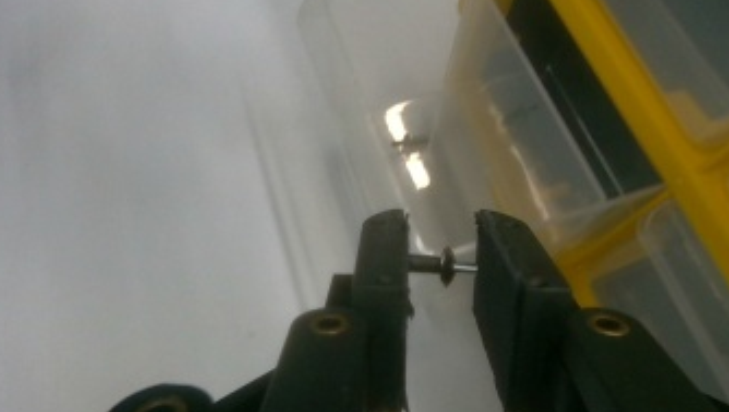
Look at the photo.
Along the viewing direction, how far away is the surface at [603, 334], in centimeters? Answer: 6.6 centimetres
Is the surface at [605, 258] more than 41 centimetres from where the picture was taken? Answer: no
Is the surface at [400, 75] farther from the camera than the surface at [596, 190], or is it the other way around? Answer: the surface at [400, 75]
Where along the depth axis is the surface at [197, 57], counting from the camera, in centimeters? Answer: 30.3 centimetres
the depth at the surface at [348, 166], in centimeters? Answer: 27.6 centimetres
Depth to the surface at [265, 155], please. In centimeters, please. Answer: 27.6 centimetres
